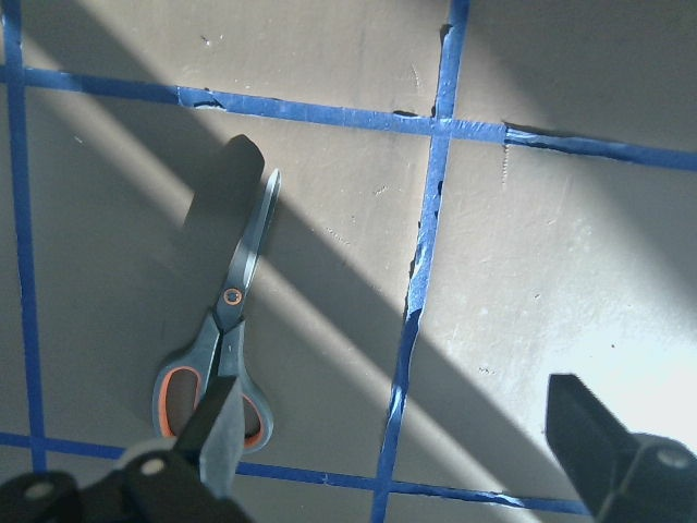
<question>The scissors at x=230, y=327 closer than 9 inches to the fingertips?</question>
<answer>Yes</answer>
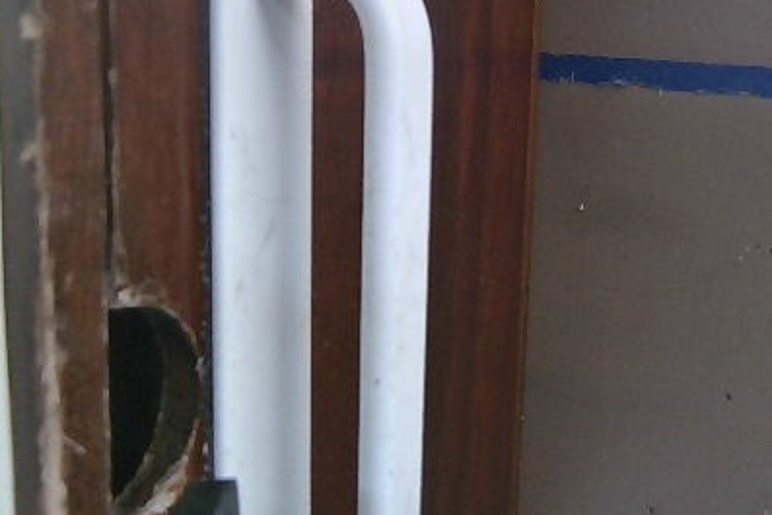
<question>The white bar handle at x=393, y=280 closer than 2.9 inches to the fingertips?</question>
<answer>Yes</answer>
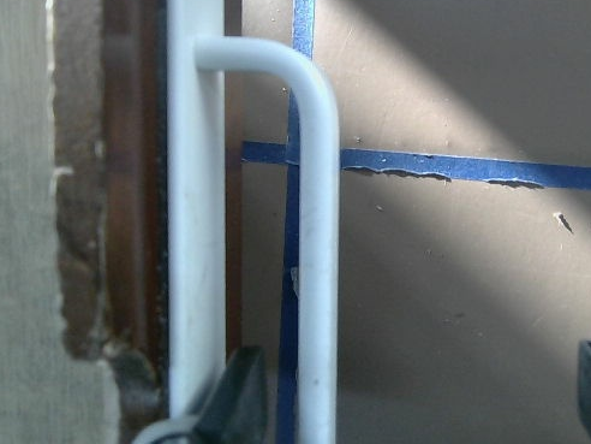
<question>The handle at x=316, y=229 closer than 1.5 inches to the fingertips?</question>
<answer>No</answer>
